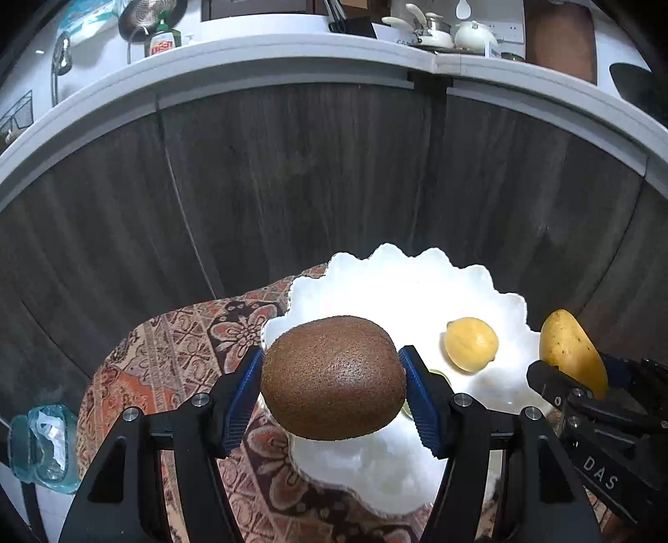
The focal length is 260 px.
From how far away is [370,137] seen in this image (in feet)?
1.201

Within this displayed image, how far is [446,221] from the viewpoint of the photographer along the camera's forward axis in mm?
449

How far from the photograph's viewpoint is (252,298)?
33.6cm

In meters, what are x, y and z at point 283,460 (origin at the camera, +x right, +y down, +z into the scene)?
(-0.043, 0.158, 0.188)

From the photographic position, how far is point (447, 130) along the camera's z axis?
1.173 feet

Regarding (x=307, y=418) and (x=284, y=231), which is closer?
(x=307, y=418)

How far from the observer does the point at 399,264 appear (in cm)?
30.3

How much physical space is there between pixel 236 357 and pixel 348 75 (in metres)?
0.407

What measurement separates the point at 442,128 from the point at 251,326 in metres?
0.447

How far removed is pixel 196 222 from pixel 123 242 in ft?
0.398

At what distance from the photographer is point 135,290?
1.097ft

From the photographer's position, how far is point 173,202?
0.294 metres

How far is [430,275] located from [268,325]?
0.199 meters

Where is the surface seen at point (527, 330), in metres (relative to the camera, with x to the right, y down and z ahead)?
(0.212, 0.050, 0.214)

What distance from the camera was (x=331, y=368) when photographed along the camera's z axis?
8.7 cm

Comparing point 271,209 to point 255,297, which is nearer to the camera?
point 255,297

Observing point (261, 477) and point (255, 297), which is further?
point (255, 297)

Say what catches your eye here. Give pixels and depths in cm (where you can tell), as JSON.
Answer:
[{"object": "white counter", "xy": [251, 54]}, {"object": "brown kiwi", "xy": [334, 378], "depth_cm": 8.5}, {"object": "yellow round fruit", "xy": [471, 345], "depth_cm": 21.6}, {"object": "mango", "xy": [570, 353]}, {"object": "white scalloped bowl", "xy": [401, 288], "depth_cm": 30.2}, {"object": "patterned cloth", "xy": [180, 359], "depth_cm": 25.8}]
